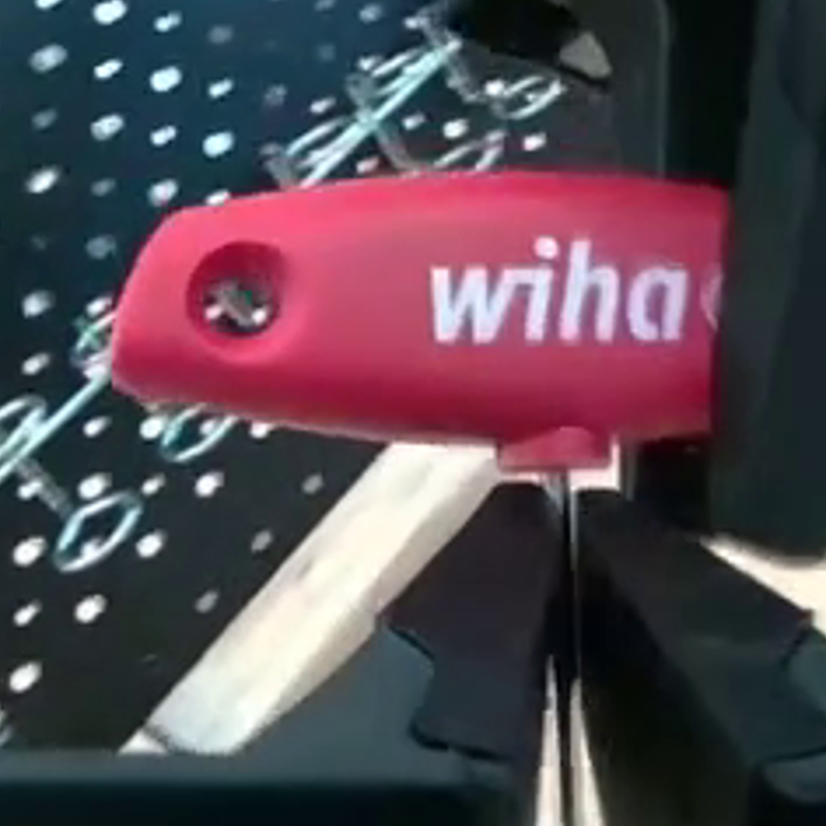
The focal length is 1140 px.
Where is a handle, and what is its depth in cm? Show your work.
Position in the image: (428, 309)
Opposite edges: (121, 306), (712, 326)
Size in the image = sqrt((712 - 121)^2 + (326 - 306)^2) = 591 px
Actual size: about 5.5 cm
Distance = focal length * actual size / size in the image = 1140 * 5.5 / 591 = 10.6 cm
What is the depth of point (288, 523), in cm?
37.2
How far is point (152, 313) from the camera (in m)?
0.104
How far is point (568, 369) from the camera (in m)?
0.103
